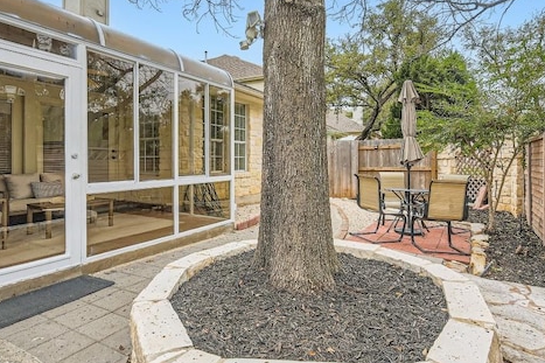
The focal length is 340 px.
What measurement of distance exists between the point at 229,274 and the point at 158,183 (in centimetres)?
246

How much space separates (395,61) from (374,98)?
1783 mm

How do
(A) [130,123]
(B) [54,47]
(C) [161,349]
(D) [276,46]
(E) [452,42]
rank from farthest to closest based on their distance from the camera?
(E) [452,42] > (A) [130,123] > (B) [54,47] > (D) [276,46] > (C) [161,349]

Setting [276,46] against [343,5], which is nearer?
[276,46]

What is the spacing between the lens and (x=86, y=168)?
11.9ft

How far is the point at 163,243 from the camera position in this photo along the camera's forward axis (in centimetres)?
461

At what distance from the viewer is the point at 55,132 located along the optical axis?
140 inches

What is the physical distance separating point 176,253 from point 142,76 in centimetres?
240

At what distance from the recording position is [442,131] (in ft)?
19.4

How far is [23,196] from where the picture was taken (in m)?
3.56

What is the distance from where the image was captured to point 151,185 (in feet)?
14.8

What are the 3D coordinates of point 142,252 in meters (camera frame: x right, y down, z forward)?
(-1.65, 0.89, 4.30)

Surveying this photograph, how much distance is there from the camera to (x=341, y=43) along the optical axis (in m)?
13.5

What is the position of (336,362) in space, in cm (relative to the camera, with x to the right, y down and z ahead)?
(28, 80, 160)

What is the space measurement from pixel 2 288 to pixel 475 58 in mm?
9971

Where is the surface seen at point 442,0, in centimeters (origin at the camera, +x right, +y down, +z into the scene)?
(228, -244, 461)

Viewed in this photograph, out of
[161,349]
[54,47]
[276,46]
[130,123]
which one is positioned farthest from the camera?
[130,123]

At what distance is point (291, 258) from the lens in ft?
7.75

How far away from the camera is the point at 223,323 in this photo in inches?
76.2

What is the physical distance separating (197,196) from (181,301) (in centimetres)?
343

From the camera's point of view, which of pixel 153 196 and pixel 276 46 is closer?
pixel 276 46

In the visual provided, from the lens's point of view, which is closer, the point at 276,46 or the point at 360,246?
the point at 276,46

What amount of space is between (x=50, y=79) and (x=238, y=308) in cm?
299
